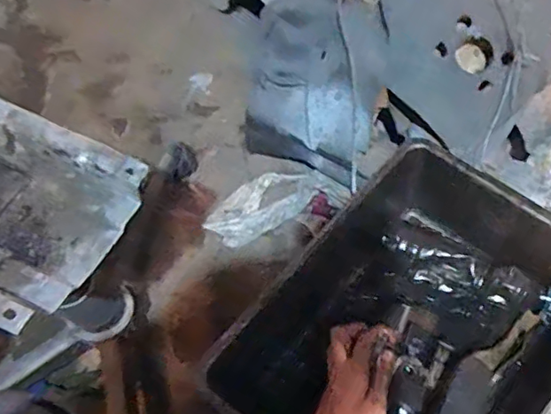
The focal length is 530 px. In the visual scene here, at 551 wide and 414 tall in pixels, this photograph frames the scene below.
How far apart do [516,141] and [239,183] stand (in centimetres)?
51.0

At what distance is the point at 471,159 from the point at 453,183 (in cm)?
12.6

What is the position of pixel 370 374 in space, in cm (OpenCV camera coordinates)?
(8.5, 14.8, 44.6)

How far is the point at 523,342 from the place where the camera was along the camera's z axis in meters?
0.58

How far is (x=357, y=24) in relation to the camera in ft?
2.65

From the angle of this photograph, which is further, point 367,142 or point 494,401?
point 367,142

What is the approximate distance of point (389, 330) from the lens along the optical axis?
1.603 ft

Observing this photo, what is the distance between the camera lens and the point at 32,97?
1170 mm

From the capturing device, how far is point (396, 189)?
0.67 meters

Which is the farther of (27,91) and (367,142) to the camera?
(27,91)

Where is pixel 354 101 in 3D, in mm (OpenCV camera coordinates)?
(125, -151, 814)

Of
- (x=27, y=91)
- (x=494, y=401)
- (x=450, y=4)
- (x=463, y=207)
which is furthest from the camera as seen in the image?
(x=27, y=91)

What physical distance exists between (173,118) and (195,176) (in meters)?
0.15

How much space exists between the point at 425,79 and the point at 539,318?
1.206ft

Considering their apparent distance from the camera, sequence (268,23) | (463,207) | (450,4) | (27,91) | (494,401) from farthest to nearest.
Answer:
(27,91) > (268,23) > (450,4) > (463,207) > (494,401)

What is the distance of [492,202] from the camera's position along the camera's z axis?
2.081ft

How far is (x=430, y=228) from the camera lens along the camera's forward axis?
665 millimetres

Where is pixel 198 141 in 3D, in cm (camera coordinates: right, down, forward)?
(-13.2, -11.5, 109.5)

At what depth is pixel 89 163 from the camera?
1.726 feet

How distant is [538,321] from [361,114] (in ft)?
1.31

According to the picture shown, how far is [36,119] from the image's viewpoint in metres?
0.55

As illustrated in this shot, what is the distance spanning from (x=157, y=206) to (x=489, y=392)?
54.9 cm

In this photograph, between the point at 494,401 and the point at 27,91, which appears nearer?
the point at 494,401
